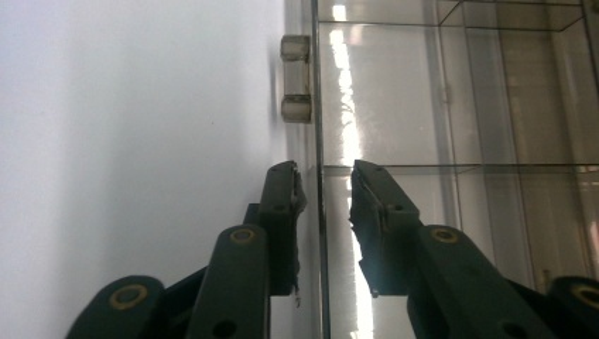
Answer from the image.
### Let me know whether pixel (435, 41) is farther from the camera than 10 inches.
Options: Yes | No
No

### Let me know the depth of pixel (536, 137).
Options: 5.7 inches | 2.0 inches | 3.4 inches
5.7 inches

### Estimate the distance from the camera to pixel (36, 233).
Options: 7.6 inches | 4.7 inches
4.7 inches

### distance from camera to pixel (122, 64)?
Options: 5.2 inches | 17.7 inches | 9.6 inches | 32.8 inches
5.2 inches

### For this image, determine the depth of pixel (366, 308).
Options: 4.9 inches | 6.9 inches
4.9 inches

### the depth at pixel (146, 74)?
Options: 5.2 inches | 11.4 inches
5.2 inches

### What is the distance between the camera and pixel (82, 253)?
Options: 4.7 inches | 2.2 inches
4.7 inches

### What's the 3D distance pixel (536, 137) to pixel (366, 308)?
Options: 8.8 inches | 4.5 inches
4.5 inches

